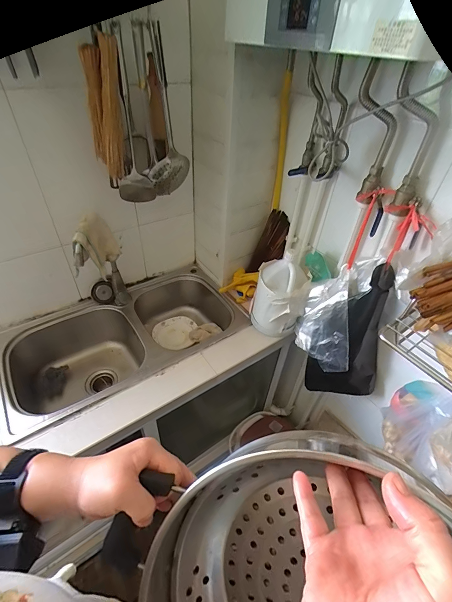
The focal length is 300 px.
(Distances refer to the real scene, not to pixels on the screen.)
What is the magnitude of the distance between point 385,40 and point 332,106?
1.196 ft

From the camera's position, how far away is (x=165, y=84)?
0.728m

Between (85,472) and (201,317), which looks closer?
(85,472)

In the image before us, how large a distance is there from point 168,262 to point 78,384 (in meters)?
0.641

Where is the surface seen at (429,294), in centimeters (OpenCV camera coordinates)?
(27.7, -0.8, 40.8)

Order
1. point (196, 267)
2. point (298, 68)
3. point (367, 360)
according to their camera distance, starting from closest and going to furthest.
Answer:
1. point (298, 68)
2. point (367, 360)
3. point (196, 267)

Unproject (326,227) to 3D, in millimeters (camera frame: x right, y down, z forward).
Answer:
(312, -227, 930)

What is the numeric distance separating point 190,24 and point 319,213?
1.997 ft

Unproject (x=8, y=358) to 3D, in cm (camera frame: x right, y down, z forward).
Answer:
(-73.3, 19.4, 101.0)

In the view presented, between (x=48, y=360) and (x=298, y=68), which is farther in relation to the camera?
(x=48, y=360)

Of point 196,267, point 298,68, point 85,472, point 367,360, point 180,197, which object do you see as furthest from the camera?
point 196,267

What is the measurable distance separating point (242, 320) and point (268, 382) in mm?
403

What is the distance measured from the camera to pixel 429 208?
675 mm

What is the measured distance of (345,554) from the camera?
19.6 cm

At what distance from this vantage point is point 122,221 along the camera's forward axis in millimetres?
1026

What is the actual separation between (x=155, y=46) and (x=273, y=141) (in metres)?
0.422

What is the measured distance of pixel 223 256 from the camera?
116.6 cm

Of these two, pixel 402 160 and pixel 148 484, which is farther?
pixel 402 160

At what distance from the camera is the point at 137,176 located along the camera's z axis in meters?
0.845

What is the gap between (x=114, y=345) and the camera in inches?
46.72

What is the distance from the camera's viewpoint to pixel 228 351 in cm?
94.7

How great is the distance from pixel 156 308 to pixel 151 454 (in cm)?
99.1

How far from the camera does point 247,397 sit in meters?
1.310
